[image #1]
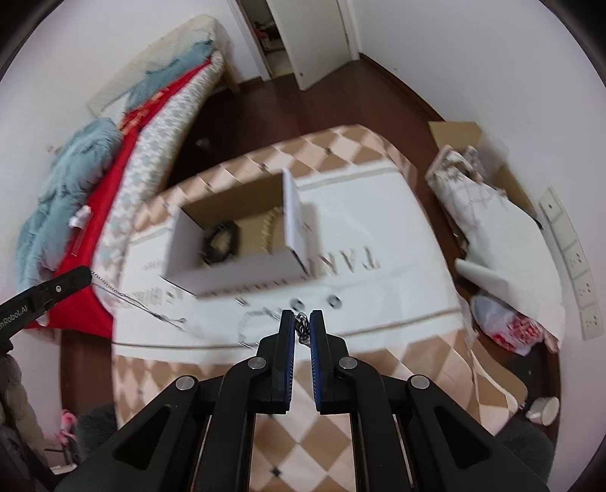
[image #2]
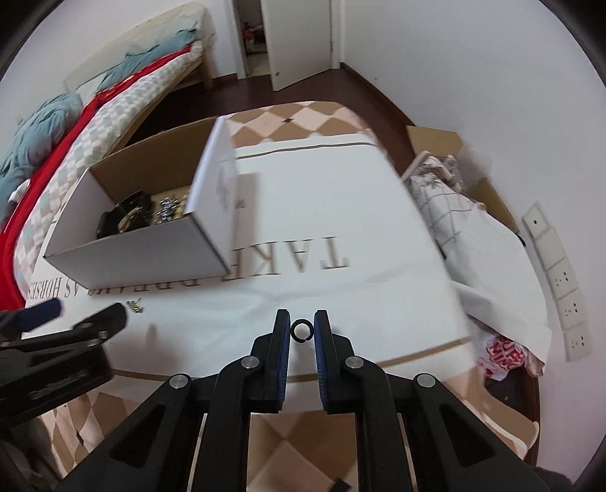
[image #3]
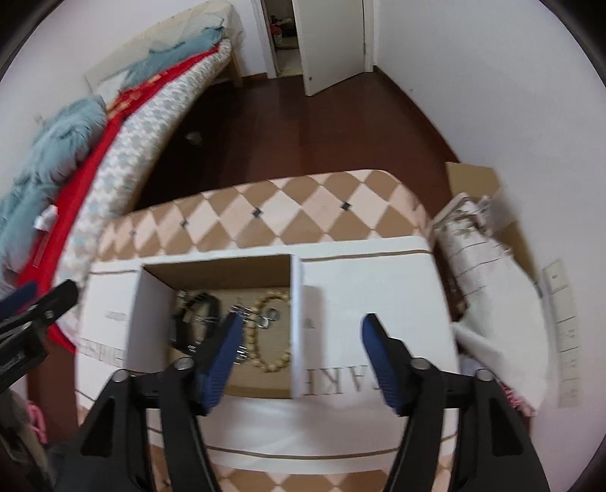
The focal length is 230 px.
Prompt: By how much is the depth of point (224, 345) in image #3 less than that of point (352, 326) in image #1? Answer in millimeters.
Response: 166 mm.

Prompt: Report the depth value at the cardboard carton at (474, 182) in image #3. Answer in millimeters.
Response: 580 mm.

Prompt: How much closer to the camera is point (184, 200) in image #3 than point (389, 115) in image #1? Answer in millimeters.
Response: 723 mm.

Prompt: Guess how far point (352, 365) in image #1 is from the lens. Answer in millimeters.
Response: 78 mm.

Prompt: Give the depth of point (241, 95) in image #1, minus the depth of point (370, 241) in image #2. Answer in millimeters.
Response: 1511 mm.

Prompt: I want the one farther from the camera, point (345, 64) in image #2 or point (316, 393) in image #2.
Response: Point (345, 64) in image #2.

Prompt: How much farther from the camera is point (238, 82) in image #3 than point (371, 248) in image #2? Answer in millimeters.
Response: 1398 mm.

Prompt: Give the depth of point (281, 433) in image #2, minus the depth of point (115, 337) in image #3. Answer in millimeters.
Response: -139 mm.

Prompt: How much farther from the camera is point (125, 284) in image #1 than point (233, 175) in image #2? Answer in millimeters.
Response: 185 mm.

